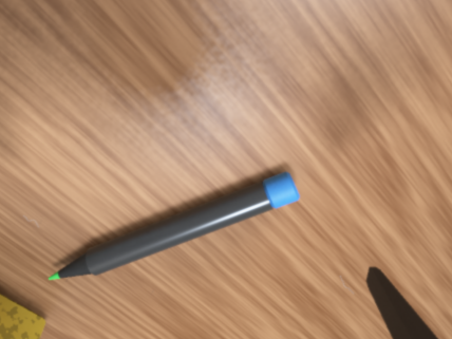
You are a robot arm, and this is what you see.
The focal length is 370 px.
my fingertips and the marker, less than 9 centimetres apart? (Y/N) Y
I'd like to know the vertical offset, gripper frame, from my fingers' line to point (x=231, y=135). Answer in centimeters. 1.8 centimetres up
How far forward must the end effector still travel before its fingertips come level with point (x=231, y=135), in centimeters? 4.6 centimetres
